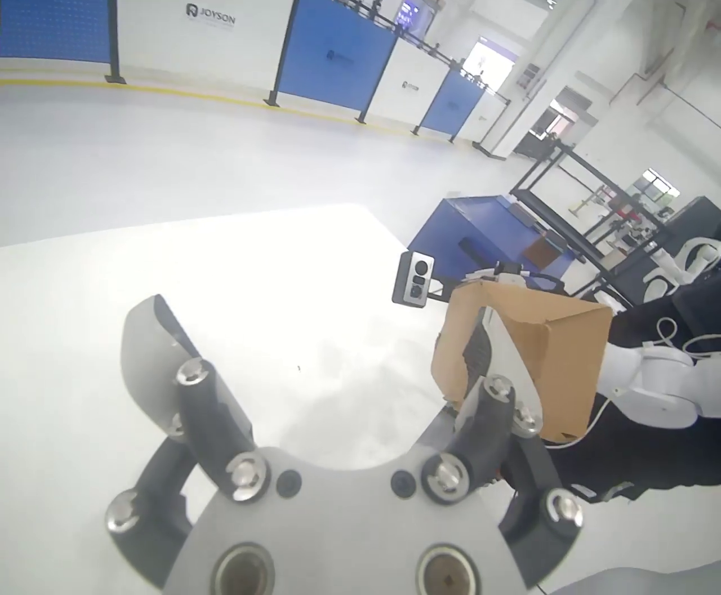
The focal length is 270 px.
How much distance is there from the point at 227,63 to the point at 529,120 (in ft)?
18.224

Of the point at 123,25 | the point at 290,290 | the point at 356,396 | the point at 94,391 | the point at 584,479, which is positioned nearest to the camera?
the point at 94,391

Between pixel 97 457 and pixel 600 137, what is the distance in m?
7.821

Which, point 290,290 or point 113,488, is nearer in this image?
point 113,488

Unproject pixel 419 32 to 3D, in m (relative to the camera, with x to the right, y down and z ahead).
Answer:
(1.025, -3.869, 3.689)

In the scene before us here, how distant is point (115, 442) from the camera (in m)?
0.290

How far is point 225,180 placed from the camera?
1802 millimetres

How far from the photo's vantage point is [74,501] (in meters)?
0.243

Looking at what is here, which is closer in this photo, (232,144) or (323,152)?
(232,144)

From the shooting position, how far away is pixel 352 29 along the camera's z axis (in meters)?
2.763

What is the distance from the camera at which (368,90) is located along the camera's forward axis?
3485 mm

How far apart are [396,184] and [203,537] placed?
3268 mm

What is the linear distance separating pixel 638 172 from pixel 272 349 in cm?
742.1

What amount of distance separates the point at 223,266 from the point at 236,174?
5.596ft

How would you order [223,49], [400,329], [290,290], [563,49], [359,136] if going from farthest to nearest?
[563,49] → [359,136] → [223,49] → [400,329] → [290,290]

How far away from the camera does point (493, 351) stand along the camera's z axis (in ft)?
0.342

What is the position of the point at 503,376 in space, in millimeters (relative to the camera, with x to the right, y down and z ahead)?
(54, 28, 94)

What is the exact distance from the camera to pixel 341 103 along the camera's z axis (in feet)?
11.232

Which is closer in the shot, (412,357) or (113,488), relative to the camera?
(113,488)

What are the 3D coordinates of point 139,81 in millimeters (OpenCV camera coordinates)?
(-1814, -1865, 2138)

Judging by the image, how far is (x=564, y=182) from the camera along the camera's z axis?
461.9 cm

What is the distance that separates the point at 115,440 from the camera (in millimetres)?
291

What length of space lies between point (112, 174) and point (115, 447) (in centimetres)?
178.3
